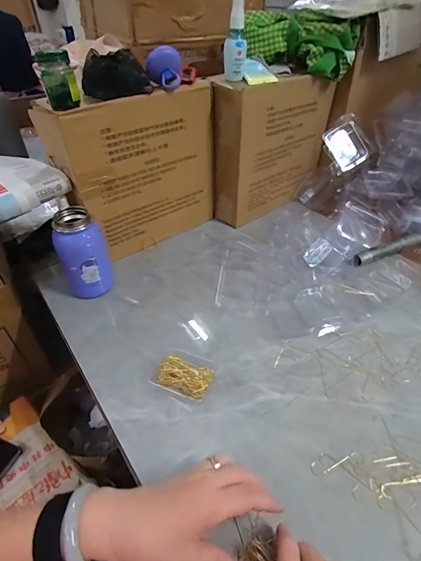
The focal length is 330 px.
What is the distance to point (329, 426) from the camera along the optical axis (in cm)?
39.7

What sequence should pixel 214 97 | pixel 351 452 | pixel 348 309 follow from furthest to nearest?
1. pixel 214 97
2. pixel 348 309
3. pixel 351 452

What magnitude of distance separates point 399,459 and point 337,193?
1.825 ft

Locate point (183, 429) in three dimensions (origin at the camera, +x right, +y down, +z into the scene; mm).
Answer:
(-33, 179, 395)

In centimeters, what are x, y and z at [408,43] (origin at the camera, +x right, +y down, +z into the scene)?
(41.3, -49.4, 68.3)

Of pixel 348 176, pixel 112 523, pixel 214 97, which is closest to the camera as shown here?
pixel 112 523

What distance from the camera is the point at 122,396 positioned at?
0.427m

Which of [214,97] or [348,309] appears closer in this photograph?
[348,309]

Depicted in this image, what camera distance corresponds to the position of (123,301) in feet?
1.862

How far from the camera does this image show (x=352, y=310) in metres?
0.536

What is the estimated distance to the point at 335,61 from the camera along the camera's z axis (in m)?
0.626

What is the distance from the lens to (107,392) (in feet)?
1.414

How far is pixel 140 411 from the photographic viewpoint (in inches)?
16.17

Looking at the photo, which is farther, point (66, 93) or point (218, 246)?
point (218, 246)

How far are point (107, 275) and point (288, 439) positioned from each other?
37.9 cm

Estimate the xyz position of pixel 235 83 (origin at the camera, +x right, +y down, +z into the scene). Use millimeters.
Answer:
(47, -364, 607)

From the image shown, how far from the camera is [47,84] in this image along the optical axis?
0.459m

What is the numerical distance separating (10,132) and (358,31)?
882mm

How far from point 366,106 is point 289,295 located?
1.677 ft

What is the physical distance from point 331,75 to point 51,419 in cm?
97.8

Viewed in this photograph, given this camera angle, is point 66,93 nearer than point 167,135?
Yes

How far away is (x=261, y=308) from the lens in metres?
0.541

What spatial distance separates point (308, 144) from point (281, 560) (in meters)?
0.752
